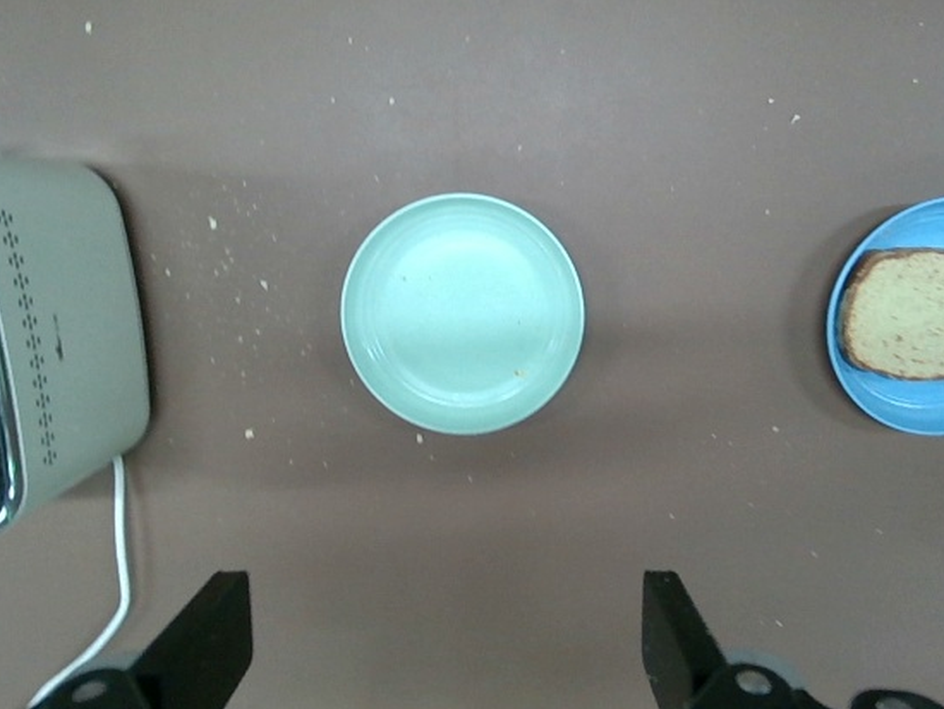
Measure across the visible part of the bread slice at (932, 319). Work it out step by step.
Actual size ≈ 10.6 cm
Endpoints: (928, 378), (938, 250)
Size in the image = √((938 - 928)² + (378 - 250)²) = 128 px
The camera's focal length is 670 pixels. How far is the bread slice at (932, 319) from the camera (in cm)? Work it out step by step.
Distance from the camera = focal length · actual size / size in the image = 670 · 10.6 / 128 = 55.5 cm
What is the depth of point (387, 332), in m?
0.563
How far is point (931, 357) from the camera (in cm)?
53.8
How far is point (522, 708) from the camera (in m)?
0.639
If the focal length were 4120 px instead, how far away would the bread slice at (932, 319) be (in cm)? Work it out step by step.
Distance from the camera = focal length · actual size / size in the image = 4120 · 10.6 / 128 = 341.2 cm
